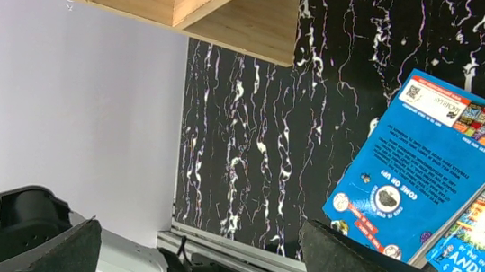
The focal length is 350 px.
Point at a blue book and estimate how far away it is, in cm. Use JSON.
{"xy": [421, 165], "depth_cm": 35.9}
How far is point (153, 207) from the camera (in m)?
0.95
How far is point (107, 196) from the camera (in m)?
0.89
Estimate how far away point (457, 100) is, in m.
0.33
